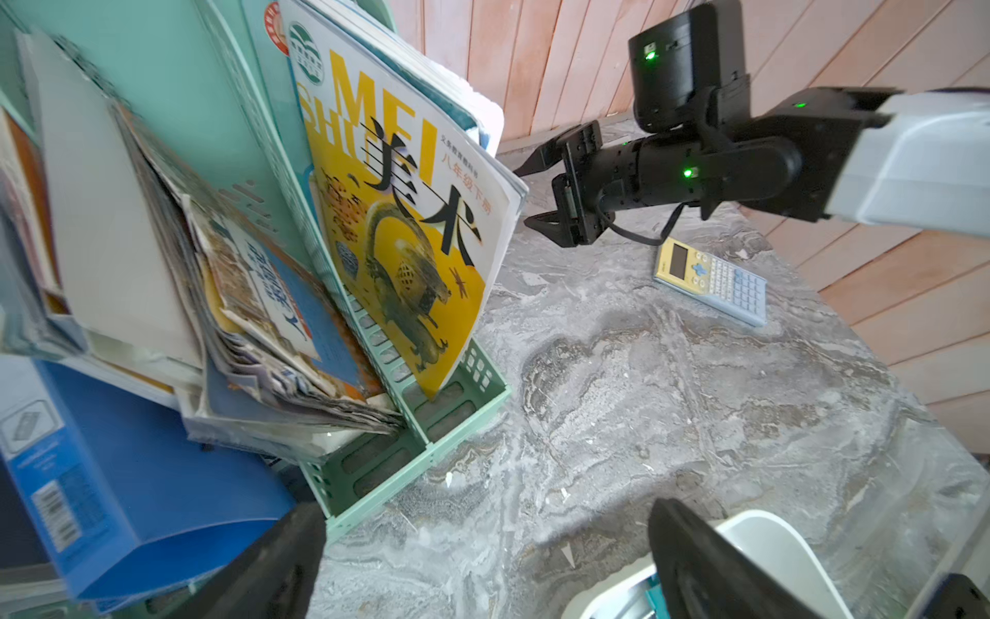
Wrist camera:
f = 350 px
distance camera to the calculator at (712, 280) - 49cm
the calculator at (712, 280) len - 16cm
